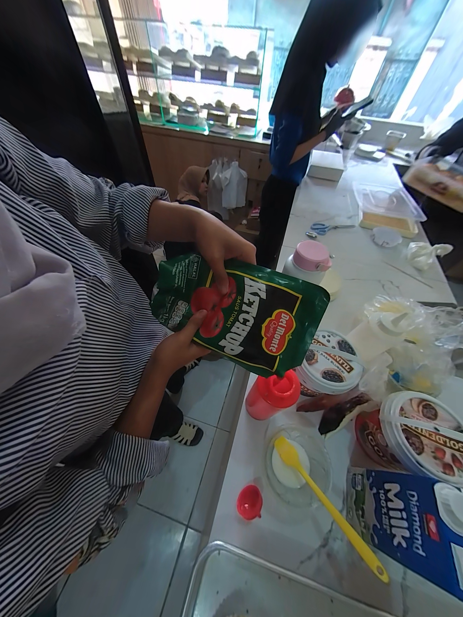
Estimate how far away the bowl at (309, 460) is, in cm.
36.6
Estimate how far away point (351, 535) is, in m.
0.318
